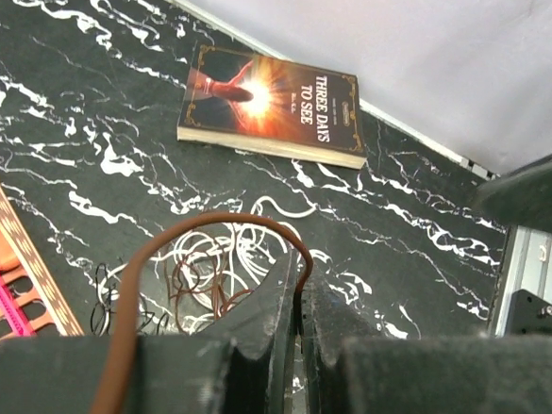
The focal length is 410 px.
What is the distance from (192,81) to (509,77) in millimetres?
361

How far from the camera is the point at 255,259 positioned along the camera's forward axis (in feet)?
1.309

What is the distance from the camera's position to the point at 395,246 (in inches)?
17.22

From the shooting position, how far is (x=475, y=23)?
420mm

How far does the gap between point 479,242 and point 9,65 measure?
0.554m

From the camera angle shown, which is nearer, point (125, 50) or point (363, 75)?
point (125, 50)

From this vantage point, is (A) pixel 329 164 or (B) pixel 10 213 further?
(A) pixel 329 164

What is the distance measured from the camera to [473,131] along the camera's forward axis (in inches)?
20.68

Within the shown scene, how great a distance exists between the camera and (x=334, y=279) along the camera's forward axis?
40.5 centimetres

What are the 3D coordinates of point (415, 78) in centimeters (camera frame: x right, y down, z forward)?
(17.7, -16.2, 50.5)

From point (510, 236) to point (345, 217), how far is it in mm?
216

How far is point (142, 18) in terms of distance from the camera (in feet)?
1.702

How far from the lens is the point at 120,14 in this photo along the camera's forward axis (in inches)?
20.20

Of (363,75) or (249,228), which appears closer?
(249,228)

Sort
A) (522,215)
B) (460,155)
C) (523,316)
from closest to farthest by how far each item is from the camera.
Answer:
1. (522,215)
2. (523,316)
3. (460,155)

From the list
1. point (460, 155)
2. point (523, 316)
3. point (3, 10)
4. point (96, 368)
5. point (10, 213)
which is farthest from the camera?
point (460, 155)

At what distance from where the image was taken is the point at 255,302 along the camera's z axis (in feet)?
0.328

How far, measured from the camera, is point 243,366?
1.59 inches

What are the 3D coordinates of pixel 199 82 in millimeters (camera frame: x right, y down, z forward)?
(-86, -141, 473)

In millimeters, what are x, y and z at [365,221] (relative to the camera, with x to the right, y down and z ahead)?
(99, 16, 445)

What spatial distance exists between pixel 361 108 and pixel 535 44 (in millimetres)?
204

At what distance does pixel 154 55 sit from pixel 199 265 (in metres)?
0.268

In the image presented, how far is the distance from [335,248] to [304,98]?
0.191 m
